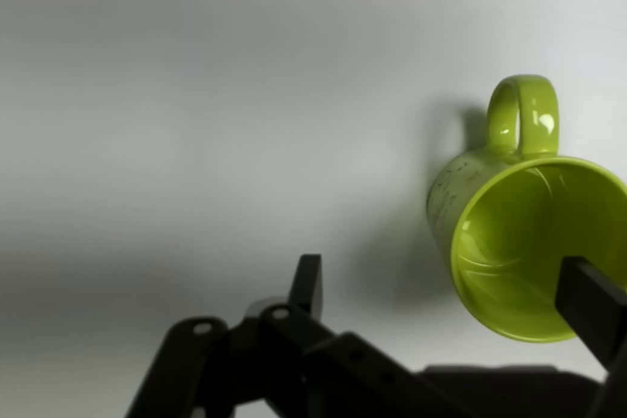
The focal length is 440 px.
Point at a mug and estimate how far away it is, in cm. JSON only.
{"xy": [529, 206], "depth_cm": 27.8}
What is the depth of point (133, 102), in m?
0.276
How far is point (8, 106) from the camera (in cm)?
27.9
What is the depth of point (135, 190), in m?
0.289
